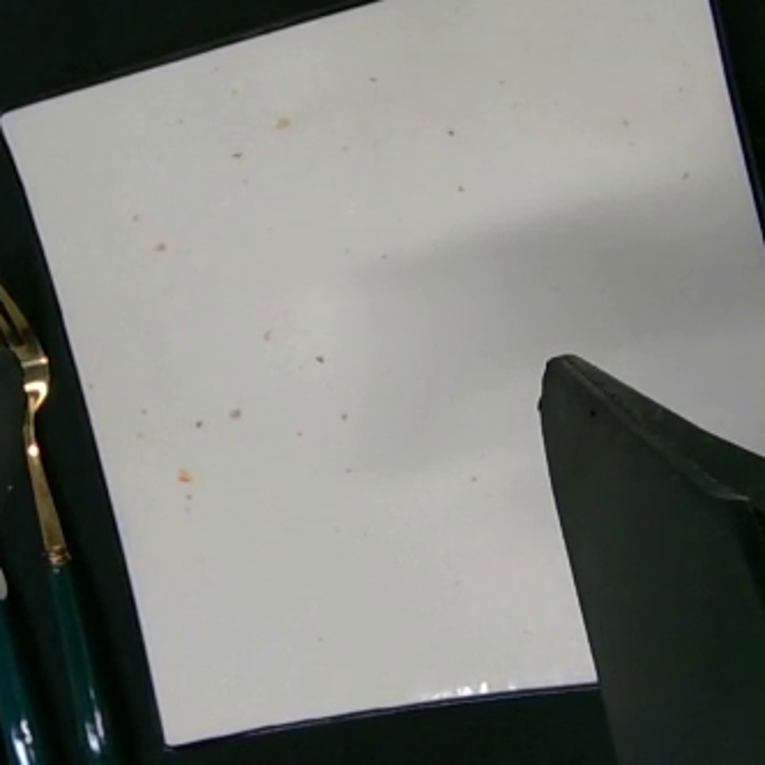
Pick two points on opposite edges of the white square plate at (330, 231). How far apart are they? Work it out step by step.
True size: about 21.1 cm
Opposite edges: (343, 11), (523, 688)
Size in pixels = sqrt((523 - 343)^2 + (688 - 11)^2) = 701 px
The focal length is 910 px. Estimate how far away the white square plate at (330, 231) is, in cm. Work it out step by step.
Distance = focal length * true size / size in pixels = 910 * 21.1 / 701 = 27.4 cm
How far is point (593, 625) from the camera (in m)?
0.12
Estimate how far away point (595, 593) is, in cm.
12.2
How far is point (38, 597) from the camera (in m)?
0.32
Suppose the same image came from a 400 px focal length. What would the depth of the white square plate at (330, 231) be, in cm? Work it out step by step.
Distance = focal length * true size / size in pixels = 400 * 21.1 / 701 = 12.0 cm
